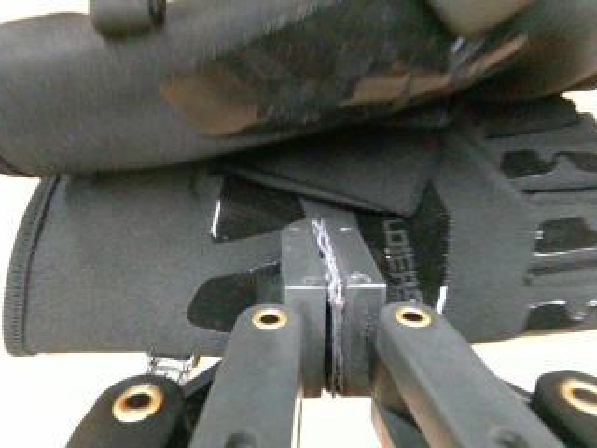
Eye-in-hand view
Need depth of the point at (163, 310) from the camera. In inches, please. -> 4.1 in.
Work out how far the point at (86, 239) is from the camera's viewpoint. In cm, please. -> 11.8 cm.
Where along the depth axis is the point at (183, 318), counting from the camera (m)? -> 0.103 m.
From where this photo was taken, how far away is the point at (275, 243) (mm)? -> 119 mm.
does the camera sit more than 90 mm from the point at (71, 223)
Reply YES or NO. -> YES.
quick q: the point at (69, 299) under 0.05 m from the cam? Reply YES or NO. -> NO.
